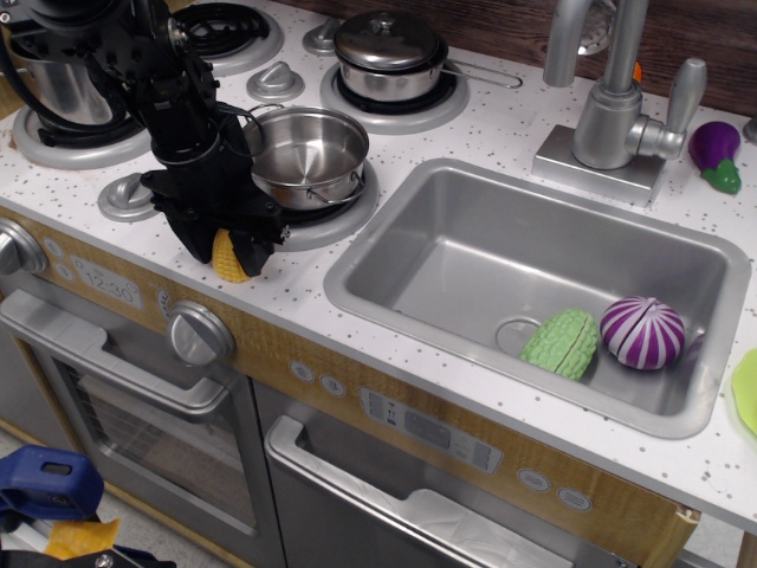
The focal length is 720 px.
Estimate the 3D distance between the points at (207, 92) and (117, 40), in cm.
8.0
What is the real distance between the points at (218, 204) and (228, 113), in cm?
5.5
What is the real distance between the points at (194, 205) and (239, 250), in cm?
4.0
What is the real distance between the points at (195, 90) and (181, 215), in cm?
10.9
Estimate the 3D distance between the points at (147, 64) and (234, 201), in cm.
11.4
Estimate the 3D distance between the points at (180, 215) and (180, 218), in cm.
0.2
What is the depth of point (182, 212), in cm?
46.9
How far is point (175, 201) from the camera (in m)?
0.466
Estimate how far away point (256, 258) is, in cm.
46.6
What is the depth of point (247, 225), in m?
0.450
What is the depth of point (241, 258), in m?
0.470
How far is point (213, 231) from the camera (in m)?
0.503
